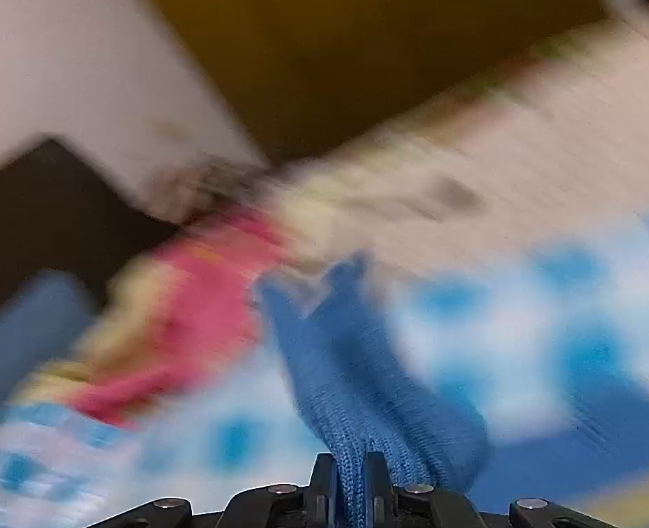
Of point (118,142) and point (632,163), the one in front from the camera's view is point (632,163).
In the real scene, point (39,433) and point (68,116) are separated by 118 cm, point to point.
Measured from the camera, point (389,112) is 205 cm away.
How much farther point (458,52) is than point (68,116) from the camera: 35 cm.
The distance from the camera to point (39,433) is 64 cm.
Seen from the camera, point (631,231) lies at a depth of 37 cm.
